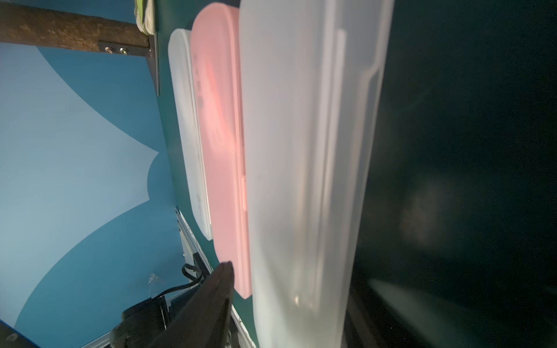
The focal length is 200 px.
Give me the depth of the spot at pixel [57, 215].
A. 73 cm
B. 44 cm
B
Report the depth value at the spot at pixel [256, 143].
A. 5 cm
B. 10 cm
B
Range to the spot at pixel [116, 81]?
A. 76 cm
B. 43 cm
B
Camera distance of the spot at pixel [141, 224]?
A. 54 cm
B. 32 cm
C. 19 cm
A
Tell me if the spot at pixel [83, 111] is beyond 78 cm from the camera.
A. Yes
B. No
B
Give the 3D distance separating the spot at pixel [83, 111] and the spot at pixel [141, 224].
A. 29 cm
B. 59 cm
A
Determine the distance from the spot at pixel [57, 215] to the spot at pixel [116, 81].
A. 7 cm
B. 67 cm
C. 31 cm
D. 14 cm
C
